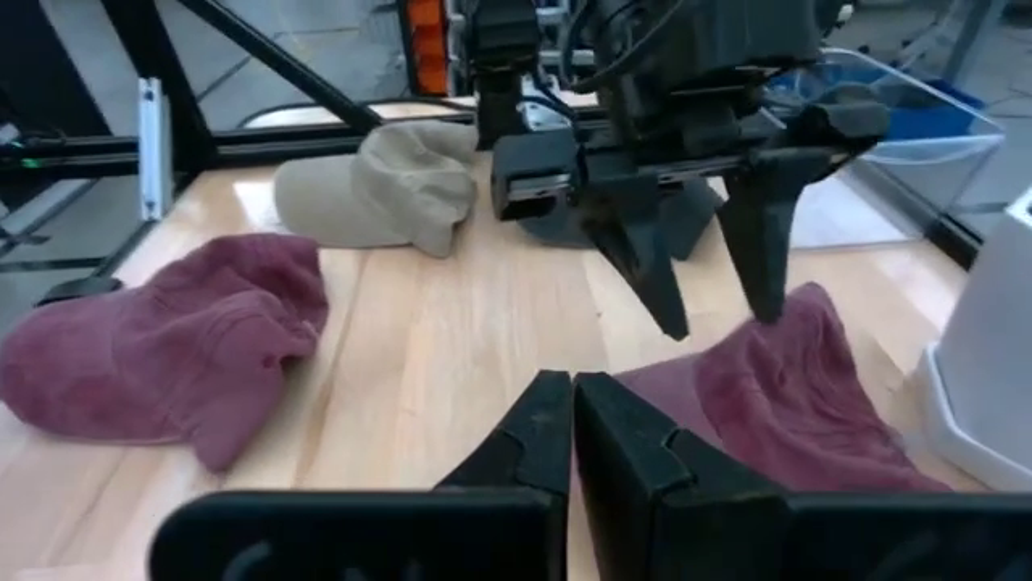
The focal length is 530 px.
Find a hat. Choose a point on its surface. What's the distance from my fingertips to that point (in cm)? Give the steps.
Where the fingertips would meet: pixel (570, 386), depth ≈ 10.9 cm
Hat: pixel (389, 196), depth ≈ 45.3 cm
Forward = object depth - fingertip depth = 45.3 - 10.9 = 34.4 cm
Right of the fingertips ≈ -12.3 cm
Down from the fingertips ≈ -10.6 cm
Total distance = sqrt(forward^2 + right^2 + down^2) = sqrt(34.4^2 + (-12.3)^2 + (-10.6)^2) = 38.0 cm
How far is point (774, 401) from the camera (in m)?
0.287
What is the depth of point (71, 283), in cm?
43.3
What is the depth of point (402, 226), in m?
0.456
